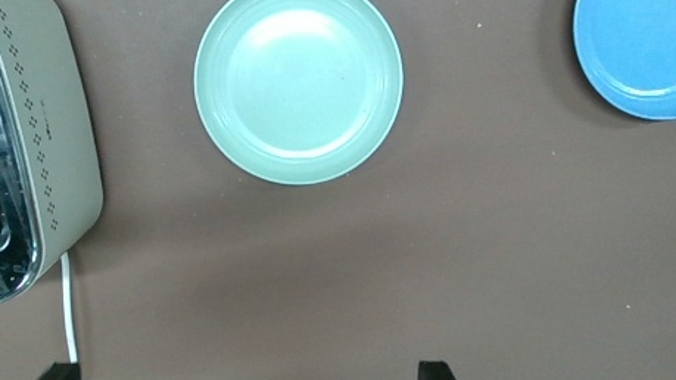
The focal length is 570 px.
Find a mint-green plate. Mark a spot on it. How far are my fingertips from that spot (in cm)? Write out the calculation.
Where the fingertips would meet: at (251, 373), depth ~ 16.4 cm
Mint-green plate: at (298, 67), depth ~ 55.7 cm
Forward = object depth - fingertip depth = 55.7 - 16.4 = 39.3 cm
Right of the fingertips ~ 2.1 cm
Down from the fingertips ~ -15.1 cm
Total distance = sqrt(forward**2 + right**2 + down**2) = sqrt(39.3**2 + 2.1**2 + (-15.1)**2) = 42.2 cm
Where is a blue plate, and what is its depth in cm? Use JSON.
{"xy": [663, 41], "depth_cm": 56.0}
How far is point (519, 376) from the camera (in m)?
0.63
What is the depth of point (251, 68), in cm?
55.5
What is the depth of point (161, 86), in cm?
56.1
